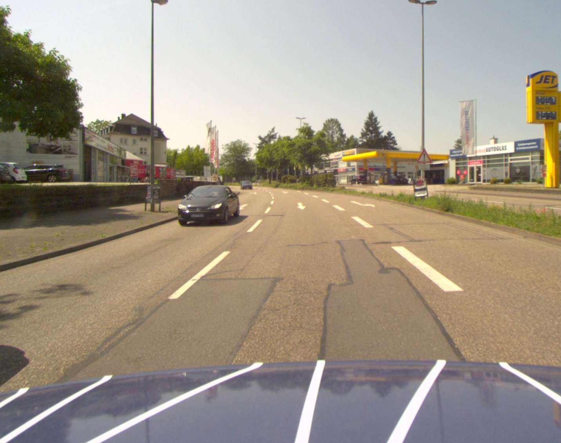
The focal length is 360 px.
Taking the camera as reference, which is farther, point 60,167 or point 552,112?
point 60,167

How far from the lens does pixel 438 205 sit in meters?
13.4

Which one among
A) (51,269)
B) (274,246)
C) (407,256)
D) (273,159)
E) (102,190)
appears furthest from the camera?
(273,159)

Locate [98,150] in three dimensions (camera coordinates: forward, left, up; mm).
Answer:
(41888, 20024, 8138)

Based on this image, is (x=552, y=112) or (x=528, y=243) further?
(x=552, y=112)

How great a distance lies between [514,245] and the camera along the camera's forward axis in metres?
7.88

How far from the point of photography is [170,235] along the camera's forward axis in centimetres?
1161

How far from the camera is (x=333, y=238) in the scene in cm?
982

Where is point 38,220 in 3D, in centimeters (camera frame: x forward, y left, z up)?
(1508, 925, 12)

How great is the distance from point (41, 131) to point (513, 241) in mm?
21099

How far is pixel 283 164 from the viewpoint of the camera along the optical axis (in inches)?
2592

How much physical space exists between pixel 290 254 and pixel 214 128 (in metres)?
39.1

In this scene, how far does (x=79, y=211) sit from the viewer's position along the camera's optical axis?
59.2 ft

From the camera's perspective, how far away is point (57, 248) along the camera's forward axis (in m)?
9.46

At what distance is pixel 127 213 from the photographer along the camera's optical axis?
17610 mm

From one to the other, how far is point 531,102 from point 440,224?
17.0 metres

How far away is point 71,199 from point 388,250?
1543 cm

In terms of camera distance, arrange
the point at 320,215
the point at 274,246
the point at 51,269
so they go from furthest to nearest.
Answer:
the point at 320,215 > the point at 274,246 > the point at 51,269

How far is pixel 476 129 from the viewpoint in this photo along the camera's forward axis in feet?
96.0

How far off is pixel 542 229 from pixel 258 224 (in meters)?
8.90

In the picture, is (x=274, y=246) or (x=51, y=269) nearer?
(x=51, y=269)

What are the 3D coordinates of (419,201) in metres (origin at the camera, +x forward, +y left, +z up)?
(18.14, -7.45, 1.04)

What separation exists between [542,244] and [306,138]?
126 ft
